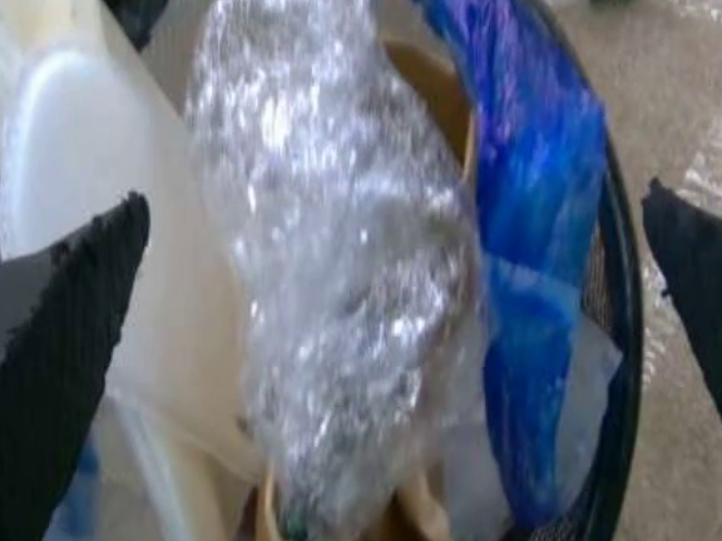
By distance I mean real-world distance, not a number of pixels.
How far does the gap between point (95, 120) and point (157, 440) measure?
3.36 inches

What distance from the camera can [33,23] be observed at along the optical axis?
7.50 inches

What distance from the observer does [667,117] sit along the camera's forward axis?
60.1cm

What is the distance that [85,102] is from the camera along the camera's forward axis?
0.193 metres

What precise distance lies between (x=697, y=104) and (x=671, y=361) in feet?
0.688

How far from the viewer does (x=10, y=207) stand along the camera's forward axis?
17.5 cm

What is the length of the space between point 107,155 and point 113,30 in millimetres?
38

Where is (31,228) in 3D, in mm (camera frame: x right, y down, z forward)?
(-98, -10, 178)

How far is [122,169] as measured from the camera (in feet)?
0.673

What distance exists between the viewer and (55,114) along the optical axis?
18.4 cm

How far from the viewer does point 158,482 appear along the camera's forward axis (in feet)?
0.714

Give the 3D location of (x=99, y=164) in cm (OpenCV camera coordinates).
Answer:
(-8.6, -2.6, 19.8)

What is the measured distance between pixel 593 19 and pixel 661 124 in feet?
0.415

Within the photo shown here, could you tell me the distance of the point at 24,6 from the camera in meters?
0.190

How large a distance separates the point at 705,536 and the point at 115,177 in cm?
46.3

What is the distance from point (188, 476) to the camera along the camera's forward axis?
22.4 centimetres

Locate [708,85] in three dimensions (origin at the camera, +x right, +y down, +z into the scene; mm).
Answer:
(345, -138, 602)
